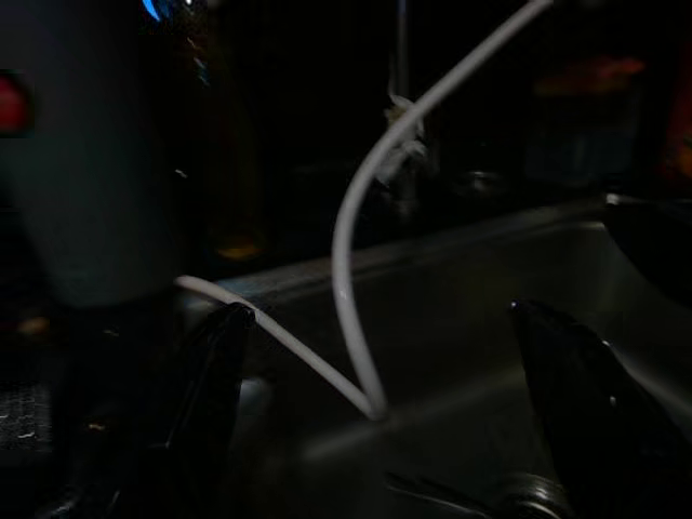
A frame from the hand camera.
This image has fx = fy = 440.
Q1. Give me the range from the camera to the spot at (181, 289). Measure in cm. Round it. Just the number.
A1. 39

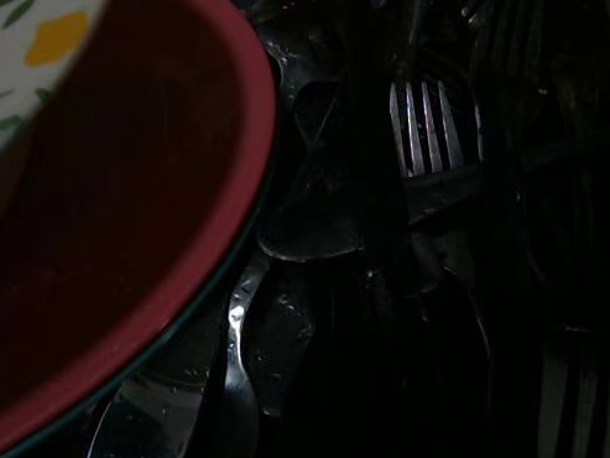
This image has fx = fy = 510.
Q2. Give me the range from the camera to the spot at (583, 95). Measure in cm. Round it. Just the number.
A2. 18

